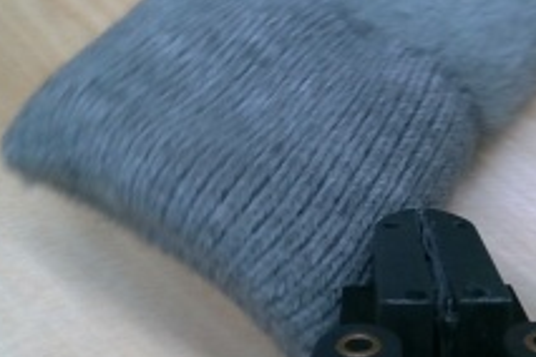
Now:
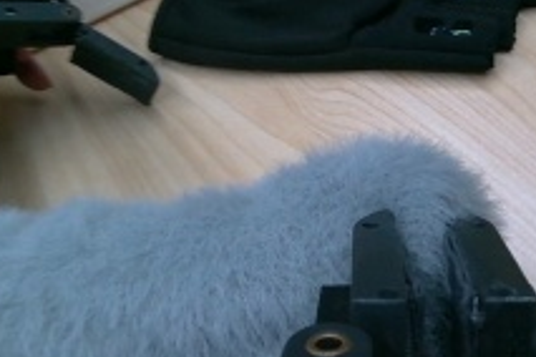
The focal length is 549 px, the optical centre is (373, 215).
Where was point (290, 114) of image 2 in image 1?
out of view
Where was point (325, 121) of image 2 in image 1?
out of view
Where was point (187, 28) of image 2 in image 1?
out of view
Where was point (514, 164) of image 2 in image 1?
out of view
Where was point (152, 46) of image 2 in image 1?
out of view
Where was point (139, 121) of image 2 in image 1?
out of view
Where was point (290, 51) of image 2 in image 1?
out of view
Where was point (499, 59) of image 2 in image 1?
out of view
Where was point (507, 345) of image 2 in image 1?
on the gripper
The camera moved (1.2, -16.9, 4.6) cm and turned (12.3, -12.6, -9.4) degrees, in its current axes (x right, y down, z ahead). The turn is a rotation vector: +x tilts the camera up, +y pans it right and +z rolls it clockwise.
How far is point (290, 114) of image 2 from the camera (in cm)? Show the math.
Match in image 1: out of view, so can't triangulate
Depth by eye ≈ 25.4 cm
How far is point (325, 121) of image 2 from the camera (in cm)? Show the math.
Match in image 1: out of view, so can't triangulate
Depth by eye ≈ 24.8 cm
